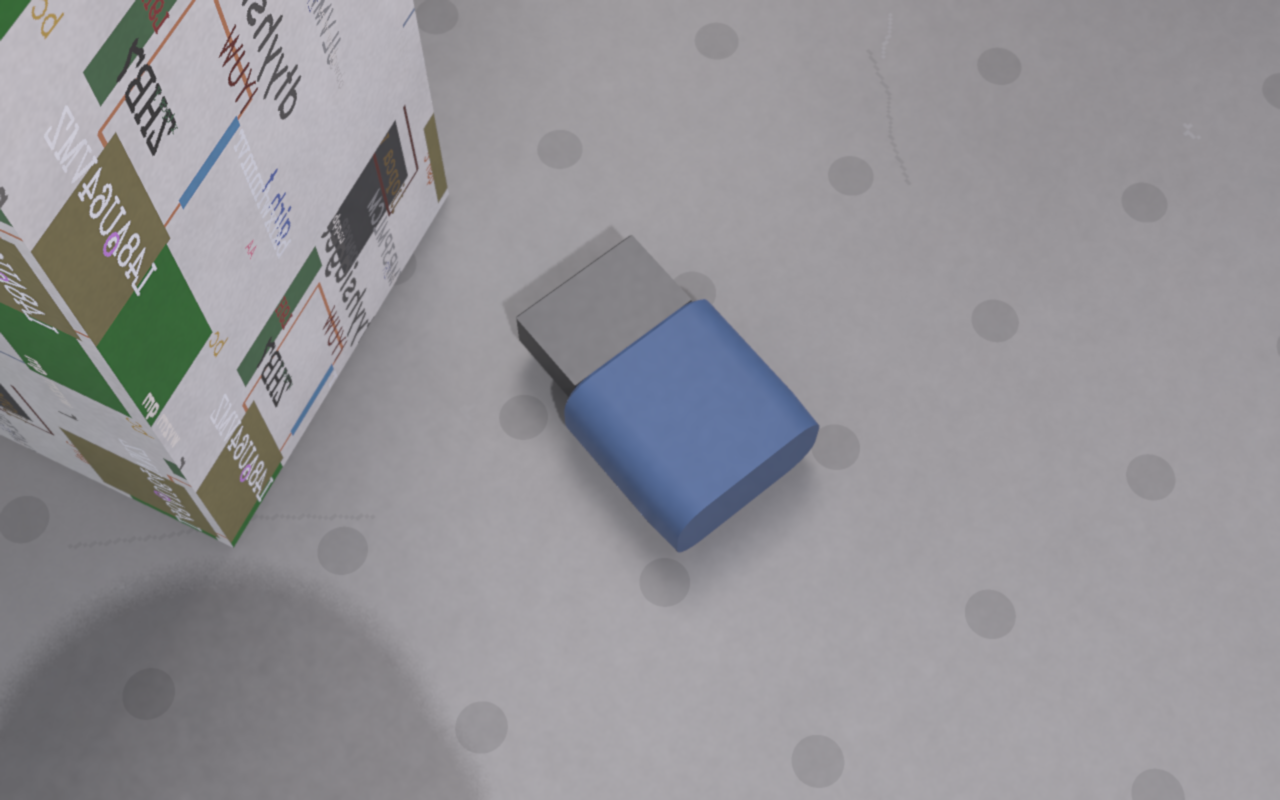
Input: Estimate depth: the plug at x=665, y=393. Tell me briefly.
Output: It's 23.2 cm away.
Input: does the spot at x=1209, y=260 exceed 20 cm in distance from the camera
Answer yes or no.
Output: Yes.
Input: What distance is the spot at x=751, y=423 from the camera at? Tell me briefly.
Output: The camera is 23.1 cm from the spot at x=751, y=423.
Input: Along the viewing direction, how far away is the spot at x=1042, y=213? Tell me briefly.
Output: Estimated at 26.1 cm.
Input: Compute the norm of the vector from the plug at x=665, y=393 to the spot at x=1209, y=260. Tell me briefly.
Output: Roughly 9.1 cm in a straight line.
